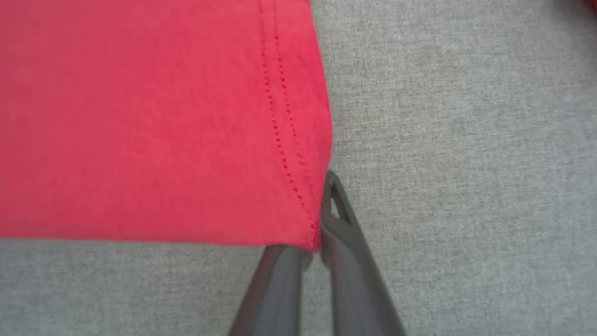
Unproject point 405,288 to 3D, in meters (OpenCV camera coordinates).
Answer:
(0.037, 0.042, 0.105)

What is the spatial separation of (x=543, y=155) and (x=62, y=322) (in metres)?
0.19

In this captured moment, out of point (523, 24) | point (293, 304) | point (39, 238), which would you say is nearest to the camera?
point (293, 304)

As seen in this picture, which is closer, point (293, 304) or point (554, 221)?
point (293, 304)

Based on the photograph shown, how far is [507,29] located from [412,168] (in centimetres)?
7.8

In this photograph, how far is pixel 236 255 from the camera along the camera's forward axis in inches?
4.24

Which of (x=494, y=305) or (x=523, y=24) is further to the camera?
(x=523, y=24)

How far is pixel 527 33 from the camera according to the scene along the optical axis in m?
0.12

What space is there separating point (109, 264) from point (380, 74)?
0.12 meters

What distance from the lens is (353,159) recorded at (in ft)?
0.37

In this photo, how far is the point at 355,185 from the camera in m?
0.11

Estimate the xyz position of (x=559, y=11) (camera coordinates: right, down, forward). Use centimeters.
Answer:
(11.9, -7.1, 12.7)

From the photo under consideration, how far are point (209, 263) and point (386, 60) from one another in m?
0.10

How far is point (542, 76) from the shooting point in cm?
12.1

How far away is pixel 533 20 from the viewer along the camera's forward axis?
0.13 m

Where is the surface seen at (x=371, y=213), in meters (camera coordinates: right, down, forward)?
(0.027, 0.017, 0.109)

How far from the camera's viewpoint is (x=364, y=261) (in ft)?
0.22

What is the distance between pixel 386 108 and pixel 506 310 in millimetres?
84

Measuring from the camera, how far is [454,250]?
10.8 centimetres

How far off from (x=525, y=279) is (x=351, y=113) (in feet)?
0.29

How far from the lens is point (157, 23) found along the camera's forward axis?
0.380 feet

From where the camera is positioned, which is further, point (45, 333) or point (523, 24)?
point (523, 24)

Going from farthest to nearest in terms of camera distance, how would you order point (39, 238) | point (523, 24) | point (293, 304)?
point (523, 24)
point (39, 238)
point (293, 304)
